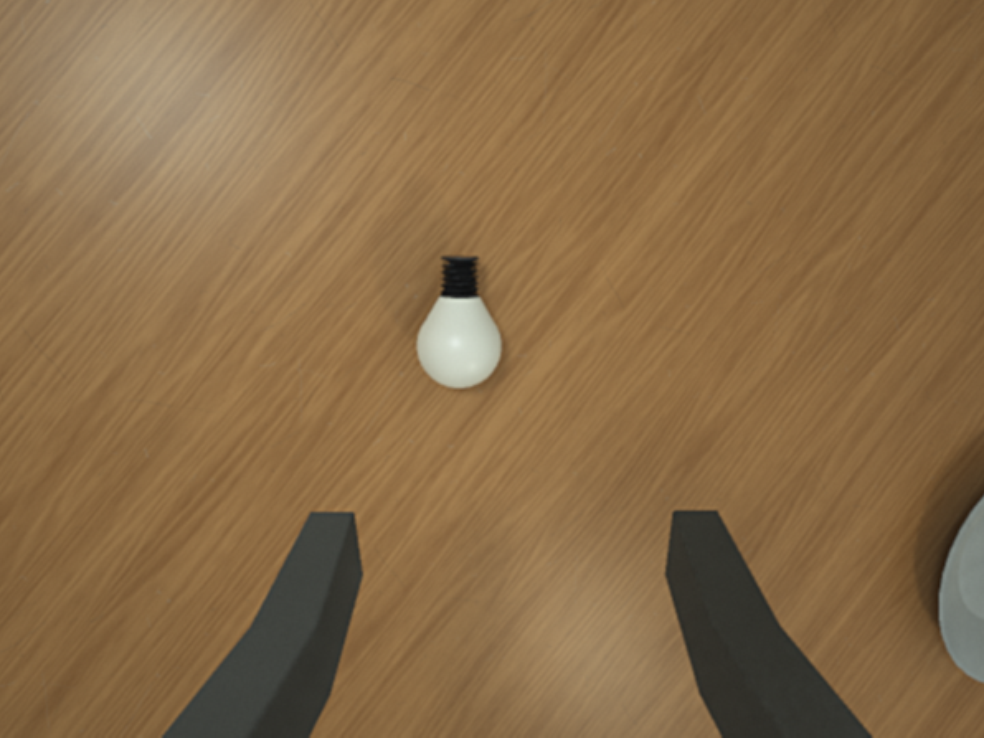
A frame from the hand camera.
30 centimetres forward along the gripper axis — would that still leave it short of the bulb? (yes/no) no
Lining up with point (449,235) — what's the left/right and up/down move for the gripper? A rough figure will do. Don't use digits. left three centimetres, up one centimetre
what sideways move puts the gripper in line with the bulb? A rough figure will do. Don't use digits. left two centimetres
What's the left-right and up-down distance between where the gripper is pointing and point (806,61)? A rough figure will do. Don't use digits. right fifteen centimetres, up eight centimetres
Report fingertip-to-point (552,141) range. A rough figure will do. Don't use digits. twenty-one centimetres
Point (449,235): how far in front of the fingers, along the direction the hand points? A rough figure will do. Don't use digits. eighteen centimetres
